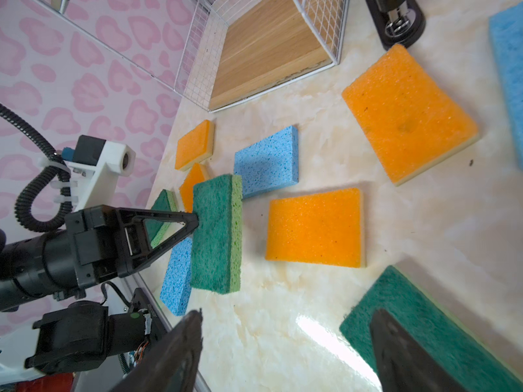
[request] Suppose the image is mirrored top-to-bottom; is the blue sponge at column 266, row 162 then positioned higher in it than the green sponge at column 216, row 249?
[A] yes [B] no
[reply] [B]
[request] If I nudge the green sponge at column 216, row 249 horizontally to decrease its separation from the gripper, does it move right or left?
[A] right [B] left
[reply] [A]
